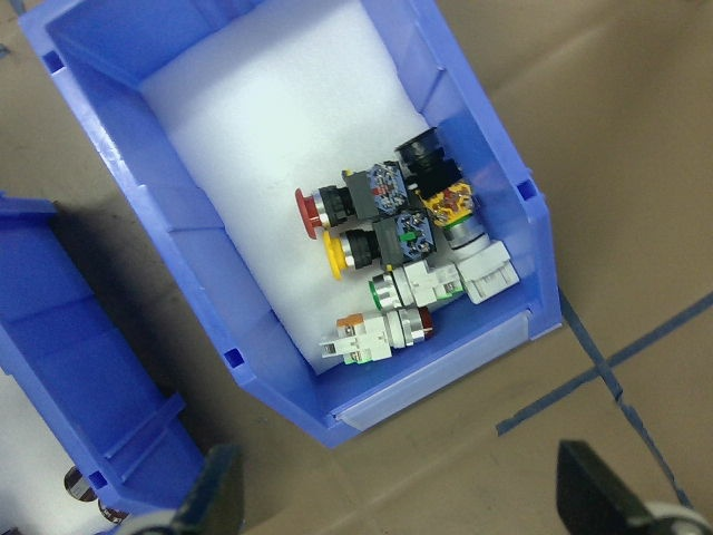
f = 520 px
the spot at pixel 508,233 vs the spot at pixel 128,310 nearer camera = The spot at pixel 508,233.
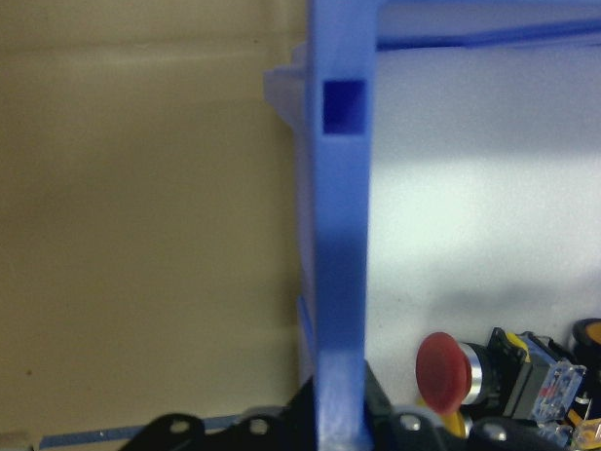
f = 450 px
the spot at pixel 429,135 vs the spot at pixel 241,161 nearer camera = The spot at pixel 429,135.
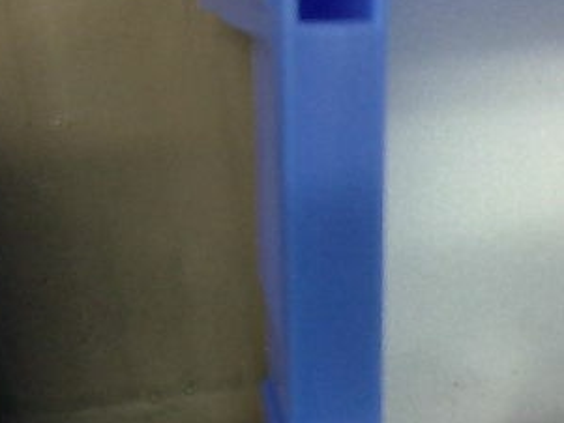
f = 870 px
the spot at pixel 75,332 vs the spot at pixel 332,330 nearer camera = The spot at pixel 332,330.
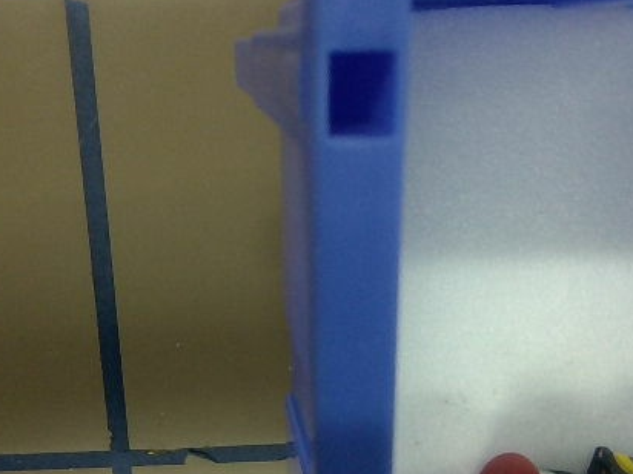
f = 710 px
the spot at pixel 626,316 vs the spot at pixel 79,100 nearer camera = The spot at pixel 626,316.
